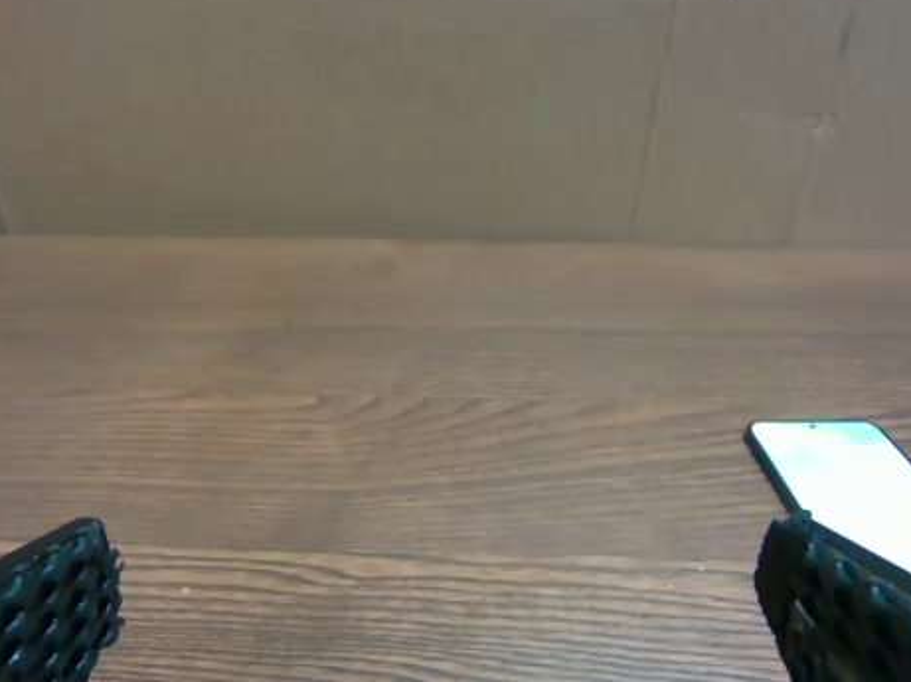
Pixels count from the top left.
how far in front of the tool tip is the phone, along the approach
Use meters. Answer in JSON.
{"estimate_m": 0.193}
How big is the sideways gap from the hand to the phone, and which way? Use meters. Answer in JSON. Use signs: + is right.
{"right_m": 0.217}
